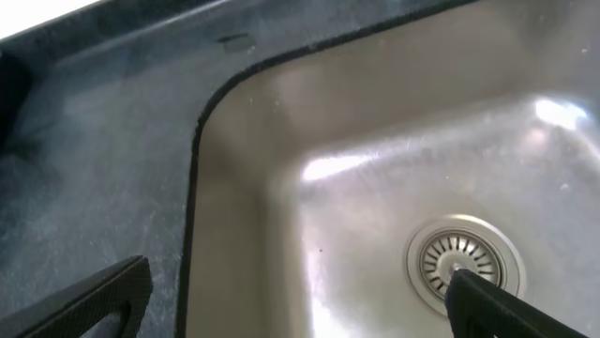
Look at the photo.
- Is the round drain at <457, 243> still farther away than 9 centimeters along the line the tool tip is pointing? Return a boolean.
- True
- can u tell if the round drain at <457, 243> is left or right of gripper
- Easy: right.
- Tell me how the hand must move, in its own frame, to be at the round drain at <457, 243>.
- You'd move 18.6 centimeters right, 17.6 centimeters down and 21.2 centimeters forward.
